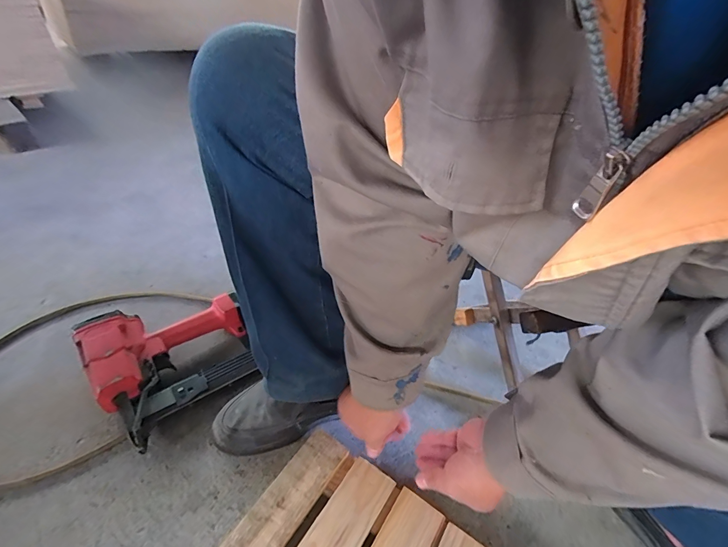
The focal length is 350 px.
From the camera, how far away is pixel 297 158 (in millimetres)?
332

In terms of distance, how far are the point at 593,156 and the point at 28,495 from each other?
70.1 cm

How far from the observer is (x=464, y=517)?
1.514ft

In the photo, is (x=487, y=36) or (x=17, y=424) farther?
(x=17, y=424)

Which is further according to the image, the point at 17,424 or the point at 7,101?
the point at 7,101

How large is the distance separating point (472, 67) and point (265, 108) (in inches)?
8.76

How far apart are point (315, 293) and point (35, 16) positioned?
1.558 meters

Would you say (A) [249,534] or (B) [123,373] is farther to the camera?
(B) [123,373]

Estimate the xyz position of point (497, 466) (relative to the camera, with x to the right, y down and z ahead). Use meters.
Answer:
(0.129, 0.187, 0.340)

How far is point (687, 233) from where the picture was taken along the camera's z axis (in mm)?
125

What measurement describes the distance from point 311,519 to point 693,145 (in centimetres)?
50.8

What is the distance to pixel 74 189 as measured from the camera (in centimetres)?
99.7

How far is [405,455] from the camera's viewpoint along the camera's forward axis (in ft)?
1.701

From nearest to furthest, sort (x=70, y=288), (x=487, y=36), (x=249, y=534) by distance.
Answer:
1. (x=487, y=36)
2. (x=249, y=534)
3. (x=70, y=288)

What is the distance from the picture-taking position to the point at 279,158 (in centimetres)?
33.2

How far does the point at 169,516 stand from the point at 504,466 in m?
0.418

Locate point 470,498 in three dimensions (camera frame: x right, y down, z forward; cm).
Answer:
(11.6, 24.5, 38.2)

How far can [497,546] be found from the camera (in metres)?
0.441

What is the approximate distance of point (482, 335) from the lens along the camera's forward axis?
69.7 cm

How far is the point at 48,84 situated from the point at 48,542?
4.985ft

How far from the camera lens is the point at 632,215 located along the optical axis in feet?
0.431

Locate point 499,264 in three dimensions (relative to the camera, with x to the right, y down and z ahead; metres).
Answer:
(0.101, -0.006, 0.261)

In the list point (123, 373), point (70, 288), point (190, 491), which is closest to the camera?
point (190, 491)
